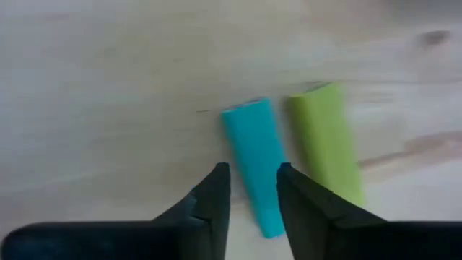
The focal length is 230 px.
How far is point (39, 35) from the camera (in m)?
0.10
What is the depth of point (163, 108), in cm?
11.9
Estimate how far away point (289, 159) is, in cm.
13.9
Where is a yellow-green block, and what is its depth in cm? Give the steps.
Pixel: (320, 123)
Endpoints: (302, 154), (352, 142)
Size in the image = √((352 − 302)² + (154 − 142)²) = 51 px
Real size ≈ 2.8 cm
Distance = focal length × real size / size in the image = 230 × 2.8 / 51 = 12.6 cm
